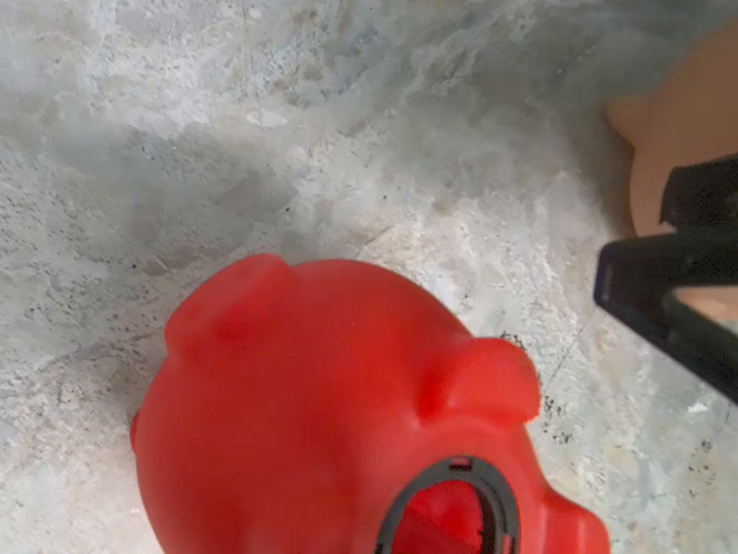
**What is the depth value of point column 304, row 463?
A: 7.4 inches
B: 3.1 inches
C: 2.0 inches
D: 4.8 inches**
D

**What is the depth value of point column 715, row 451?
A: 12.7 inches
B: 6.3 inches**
A

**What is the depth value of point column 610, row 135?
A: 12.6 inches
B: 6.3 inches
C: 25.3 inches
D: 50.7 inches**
A

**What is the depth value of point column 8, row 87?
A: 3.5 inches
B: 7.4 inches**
B

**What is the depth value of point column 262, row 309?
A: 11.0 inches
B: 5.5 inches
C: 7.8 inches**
B

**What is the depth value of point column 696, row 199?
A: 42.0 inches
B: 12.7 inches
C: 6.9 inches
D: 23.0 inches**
C

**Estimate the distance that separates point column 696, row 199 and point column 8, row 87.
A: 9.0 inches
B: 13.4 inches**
A

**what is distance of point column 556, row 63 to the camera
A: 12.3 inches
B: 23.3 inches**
A

